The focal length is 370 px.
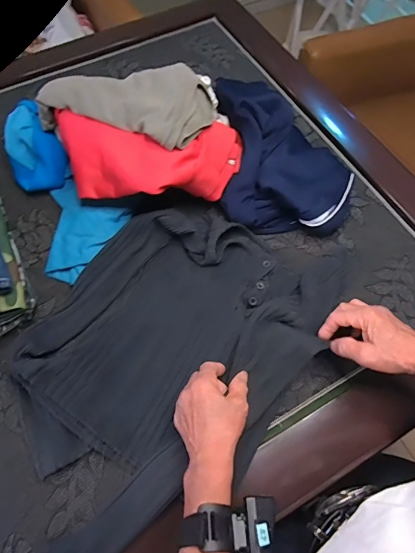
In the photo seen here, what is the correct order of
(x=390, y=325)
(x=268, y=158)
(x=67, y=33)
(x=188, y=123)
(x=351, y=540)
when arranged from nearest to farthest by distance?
(x=351, y=540) → (x=390, y=325) → (x=188, y=123) → (x=268, y=158) → (x=67, y=33)

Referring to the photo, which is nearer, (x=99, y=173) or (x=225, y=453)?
(x=225, y=453)

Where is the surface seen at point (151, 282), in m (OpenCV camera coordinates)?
(-0.081, 0.009, 0.537)

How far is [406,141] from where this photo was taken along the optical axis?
41.61 inches

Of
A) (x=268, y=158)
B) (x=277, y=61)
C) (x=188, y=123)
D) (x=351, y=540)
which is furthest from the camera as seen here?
(x=277, y=61)

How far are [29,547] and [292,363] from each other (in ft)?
1.217

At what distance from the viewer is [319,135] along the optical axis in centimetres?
68.4

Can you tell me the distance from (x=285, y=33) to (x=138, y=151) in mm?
1661

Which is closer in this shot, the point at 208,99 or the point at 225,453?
the point at 225,453

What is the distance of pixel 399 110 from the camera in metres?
1.048

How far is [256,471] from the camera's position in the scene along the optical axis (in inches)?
21.54

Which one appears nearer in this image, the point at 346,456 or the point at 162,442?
the point at 162,442

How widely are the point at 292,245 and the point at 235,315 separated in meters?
0.154

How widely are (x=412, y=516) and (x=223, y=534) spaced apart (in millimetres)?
154

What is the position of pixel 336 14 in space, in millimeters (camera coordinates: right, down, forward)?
(613, -1251, 1780)

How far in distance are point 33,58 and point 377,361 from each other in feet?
2.838

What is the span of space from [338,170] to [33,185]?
0.494 m

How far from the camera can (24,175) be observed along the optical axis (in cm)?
61.7

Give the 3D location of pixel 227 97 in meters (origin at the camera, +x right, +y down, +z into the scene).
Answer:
(0.032, -0.281, 0.585)

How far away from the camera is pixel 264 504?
36.2 cm

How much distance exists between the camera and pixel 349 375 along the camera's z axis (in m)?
0.503

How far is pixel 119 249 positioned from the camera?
54.8cm

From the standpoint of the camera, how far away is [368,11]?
164.3 centimetres
